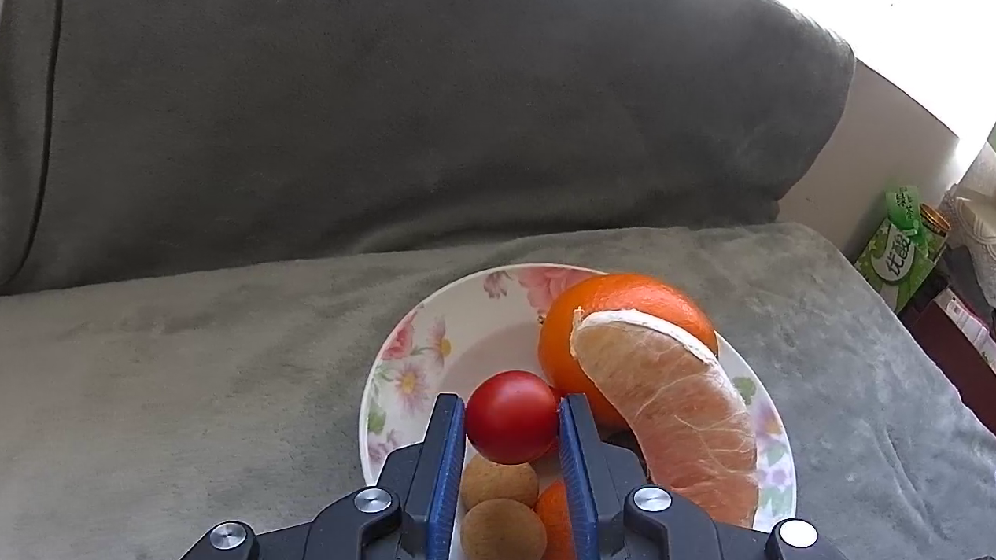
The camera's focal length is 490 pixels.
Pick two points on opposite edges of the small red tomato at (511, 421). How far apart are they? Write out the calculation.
Physical size ≈ 2.4 cm
Opposite edges: (509, 465), (514, 371)
Size in the image = √((514 - 509)² + (465 - 371)²) = 94 px
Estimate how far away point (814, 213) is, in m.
0.526
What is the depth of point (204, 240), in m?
0.231
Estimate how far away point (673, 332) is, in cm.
14.8
